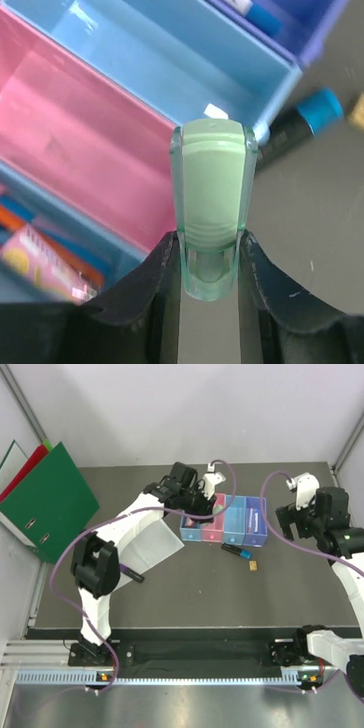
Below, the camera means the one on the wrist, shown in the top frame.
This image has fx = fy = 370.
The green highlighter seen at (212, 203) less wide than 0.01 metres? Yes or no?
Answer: no
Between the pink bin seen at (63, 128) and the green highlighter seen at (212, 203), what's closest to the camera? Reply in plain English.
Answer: Pretty sure it's the green highlighter.
